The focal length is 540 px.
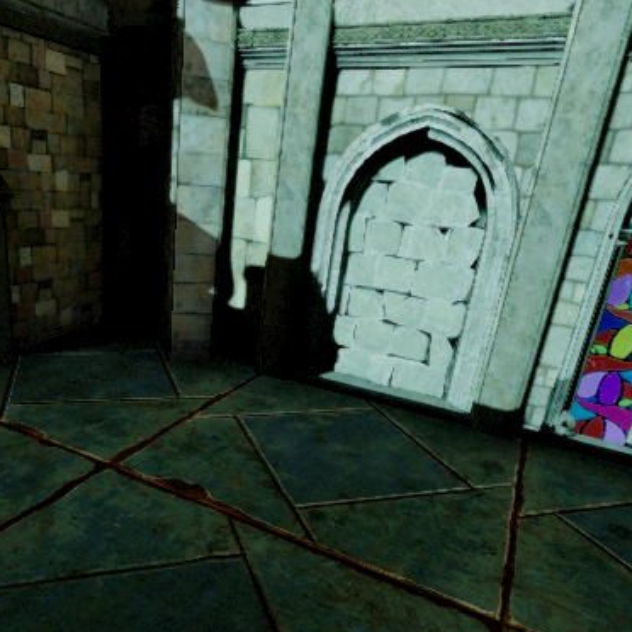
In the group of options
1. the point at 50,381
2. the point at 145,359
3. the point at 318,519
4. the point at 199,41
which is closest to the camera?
the point at 318,519

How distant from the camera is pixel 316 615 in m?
4.02

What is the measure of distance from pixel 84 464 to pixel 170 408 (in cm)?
186

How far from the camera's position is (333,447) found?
686 cm

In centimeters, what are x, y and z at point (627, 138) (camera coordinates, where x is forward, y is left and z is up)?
(720, -345, 195)

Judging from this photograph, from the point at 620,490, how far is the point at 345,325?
4303 mm

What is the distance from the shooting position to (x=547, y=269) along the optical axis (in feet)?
24.4

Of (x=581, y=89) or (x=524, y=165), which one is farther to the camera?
(x=524, y=165)

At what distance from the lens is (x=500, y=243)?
7.93 meters

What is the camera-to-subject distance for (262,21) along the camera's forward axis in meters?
8.29

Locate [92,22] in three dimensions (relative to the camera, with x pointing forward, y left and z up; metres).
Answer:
(9.25, 3.81, 4.87)

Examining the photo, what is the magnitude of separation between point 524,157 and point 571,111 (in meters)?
0.73

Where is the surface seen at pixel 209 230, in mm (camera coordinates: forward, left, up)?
(8917, 1789, 1362)

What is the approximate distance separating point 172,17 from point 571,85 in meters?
5.69

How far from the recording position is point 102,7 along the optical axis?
9449 mm

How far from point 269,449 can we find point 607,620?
3611mm

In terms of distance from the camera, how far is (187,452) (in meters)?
6.15

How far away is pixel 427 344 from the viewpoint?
8.80m

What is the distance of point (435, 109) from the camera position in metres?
7.88

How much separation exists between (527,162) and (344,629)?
6138mm

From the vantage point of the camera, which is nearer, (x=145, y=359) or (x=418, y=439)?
(x=418, y=439)

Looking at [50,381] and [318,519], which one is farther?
[50,381]

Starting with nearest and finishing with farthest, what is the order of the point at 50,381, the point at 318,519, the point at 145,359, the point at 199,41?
the point at 318,519 < the point at 50,381 < the point at 199,41 < the point at 145,359
